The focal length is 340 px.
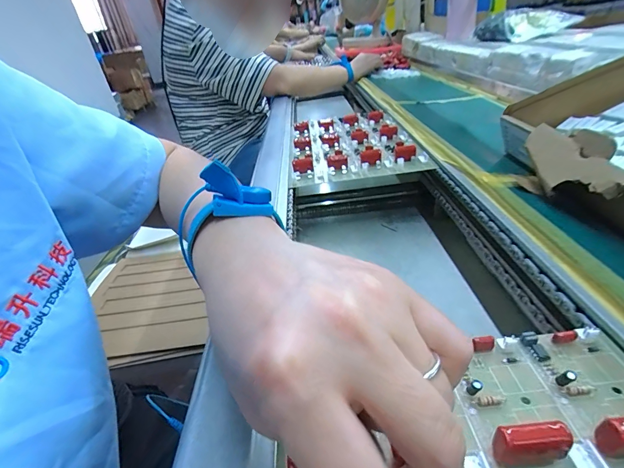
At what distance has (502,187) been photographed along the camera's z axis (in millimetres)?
326

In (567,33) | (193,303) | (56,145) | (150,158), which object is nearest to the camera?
(56,145)

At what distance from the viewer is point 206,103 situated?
1035mm

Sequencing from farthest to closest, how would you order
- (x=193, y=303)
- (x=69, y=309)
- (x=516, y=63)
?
(x=516, y=63) > (x=193, y=303) > (x=69, y=309)

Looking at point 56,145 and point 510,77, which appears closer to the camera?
point 56,145

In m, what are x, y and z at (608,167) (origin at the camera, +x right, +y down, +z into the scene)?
(0.216, -0.048, 0.248)

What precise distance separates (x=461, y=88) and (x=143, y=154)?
75.9 cm

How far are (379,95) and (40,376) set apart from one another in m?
0.766

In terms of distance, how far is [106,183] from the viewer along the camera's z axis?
0.766 feet

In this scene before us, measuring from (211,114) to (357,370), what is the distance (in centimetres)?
109.6

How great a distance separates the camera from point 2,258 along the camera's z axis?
0.161 meters

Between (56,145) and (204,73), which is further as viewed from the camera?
(204,73)

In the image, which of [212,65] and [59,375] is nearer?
[59,375]

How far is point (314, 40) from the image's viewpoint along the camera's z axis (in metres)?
2.066

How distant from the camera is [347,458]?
8.6 centimetres

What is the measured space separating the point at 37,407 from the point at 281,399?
141mm

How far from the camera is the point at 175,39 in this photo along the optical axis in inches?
37.44

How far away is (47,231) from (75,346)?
6.2 cm

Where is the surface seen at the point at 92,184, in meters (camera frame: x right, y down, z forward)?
(-0.145, -0.033, 0.226)

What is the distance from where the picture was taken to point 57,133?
8.46 inches

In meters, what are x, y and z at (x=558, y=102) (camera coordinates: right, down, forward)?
(0.282, -0.151, 0.390)

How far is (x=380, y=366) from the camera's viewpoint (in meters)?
0.096

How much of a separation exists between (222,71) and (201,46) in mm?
77
